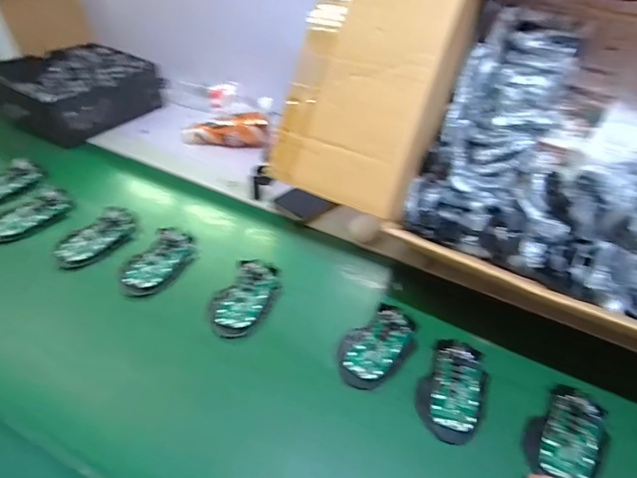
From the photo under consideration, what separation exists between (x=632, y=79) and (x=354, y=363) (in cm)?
50.2

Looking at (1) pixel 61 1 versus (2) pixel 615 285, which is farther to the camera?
(1) pixel 61 1

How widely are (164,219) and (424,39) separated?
1.424ft

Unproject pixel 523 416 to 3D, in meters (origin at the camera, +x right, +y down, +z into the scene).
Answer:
(0.221, 0.191, 0.403)

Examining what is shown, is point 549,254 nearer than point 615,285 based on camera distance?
No

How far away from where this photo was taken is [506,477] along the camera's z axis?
1.175 feet

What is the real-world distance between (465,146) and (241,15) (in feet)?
2.191

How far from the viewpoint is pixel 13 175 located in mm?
689

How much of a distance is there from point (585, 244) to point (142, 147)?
743mm

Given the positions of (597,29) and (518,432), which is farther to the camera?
(597,29)

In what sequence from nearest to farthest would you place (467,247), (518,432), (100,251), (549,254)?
(518,432)
(549,254)
(467,247)
(100,251)

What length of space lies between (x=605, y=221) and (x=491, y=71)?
22.6 cm

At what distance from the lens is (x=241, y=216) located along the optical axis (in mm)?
639

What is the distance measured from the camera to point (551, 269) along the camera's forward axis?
1.449 ft

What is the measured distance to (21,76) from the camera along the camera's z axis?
793mm

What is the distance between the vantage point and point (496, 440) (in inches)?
15.21

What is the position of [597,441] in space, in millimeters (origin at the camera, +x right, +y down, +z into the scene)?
(292, 212, 384)

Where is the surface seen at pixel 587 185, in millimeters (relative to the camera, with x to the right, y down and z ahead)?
(324, -64, 454)

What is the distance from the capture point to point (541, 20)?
0.457 metres

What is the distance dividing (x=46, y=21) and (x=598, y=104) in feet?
3.215

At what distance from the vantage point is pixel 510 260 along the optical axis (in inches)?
18.53

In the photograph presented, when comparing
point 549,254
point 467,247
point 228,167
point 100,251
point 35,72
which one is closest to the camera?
point 549,254

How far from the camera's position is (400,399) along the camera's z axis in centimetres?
43.8
